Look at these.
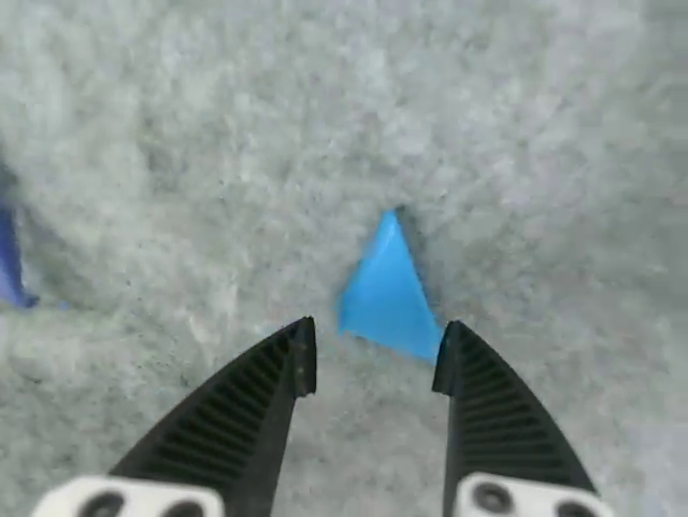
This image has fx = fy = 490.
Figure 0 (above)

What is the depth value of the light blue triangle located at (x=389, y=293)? 5.0 inches
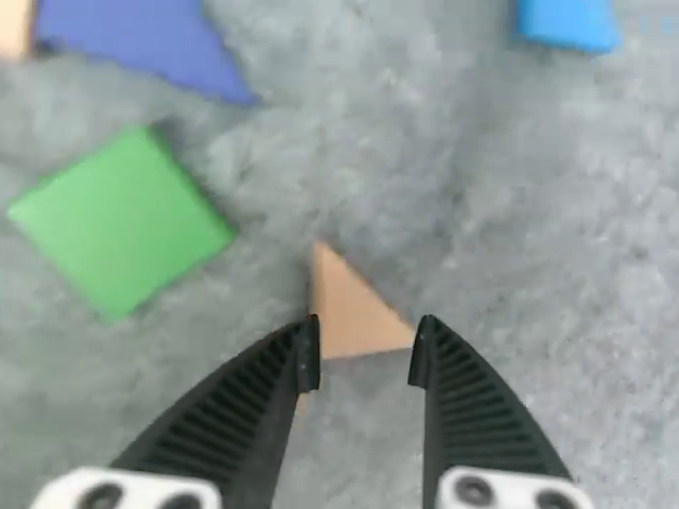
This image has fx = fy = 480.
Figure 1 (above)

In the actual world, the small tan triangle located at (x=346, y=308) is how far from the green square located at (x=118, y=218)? 2.6 inches
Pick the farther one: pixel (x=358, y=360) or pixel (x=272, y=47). pixel (x=358, y=360)
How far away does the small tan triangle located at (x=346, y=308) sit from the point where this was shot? 5.5 inches
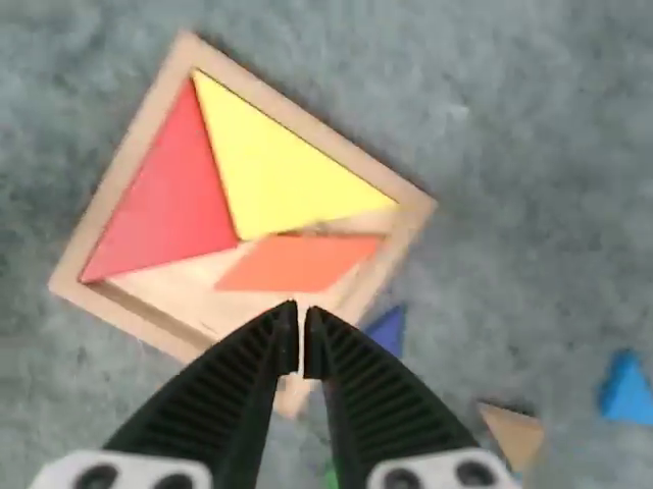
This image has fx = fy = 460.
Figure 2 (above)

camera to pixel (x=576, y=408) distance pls 9.4 inches
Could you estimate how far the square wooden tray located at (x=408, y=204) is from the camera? 7.9 inches
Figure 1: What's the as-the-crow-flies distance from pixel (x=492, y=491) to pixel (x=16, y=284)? 4.6 inches
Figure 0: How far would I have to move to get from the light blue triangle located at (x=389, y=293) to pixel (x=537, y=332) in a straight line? 1.9 inches
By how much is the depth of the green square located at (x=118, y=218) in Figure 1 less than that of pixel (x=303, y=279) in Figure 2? 3.6 inches
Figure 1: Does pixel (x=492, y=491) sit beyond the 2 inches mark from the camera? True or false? true
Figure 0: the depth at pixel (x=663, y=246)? 5.1 inches
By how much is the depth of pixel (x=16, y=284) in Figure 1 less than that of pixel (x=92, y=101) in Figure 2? 2.8 inches
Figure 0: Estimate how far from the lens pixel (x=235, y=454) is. 3.4 inches
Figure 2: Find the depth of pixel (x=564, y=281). 8.7 inches
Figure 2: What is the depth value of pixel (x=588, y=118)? 8.1 inches
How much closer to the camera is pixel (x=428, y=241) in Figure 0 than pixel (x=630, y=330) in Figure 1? 2.3 inches
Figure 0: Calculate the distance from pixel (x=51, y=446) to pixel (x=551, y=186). 6.6 inches
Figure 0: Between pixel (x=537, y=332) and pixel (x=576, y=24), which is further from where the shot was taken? pixel (x=537, y=332)
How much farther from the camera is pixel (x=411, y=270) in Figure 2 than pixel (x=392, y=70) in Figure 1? 3.2 inches
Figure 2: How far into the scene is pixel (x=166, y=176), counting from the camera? 7.5 inches
